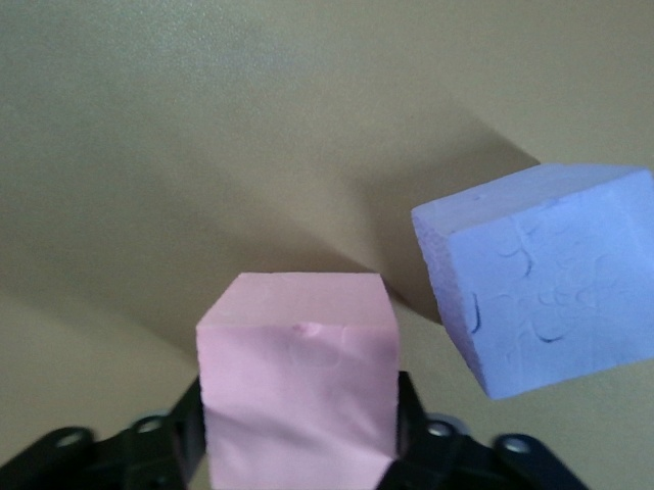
the purple cube at (542,290)/the spot at pixel (175,117) farther from lens = the spot at pixel (175,117)
the spot at pixel (5,200) depth (from camera) = 17.1 cm
the spot at pixel (332,447) depth from viewpoint = 12.8 cm
the spot at pixel (595,309) camera distance = 11.7 cm
